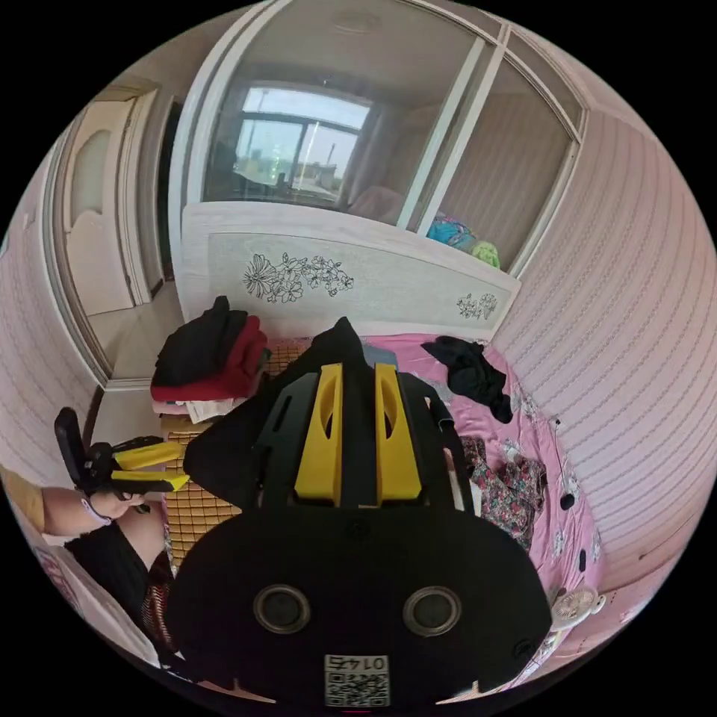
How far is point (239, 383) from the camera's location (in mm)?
310

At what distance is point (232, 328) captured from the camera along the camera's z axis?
299mm

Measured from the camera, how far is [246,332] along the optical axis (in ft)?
1.038
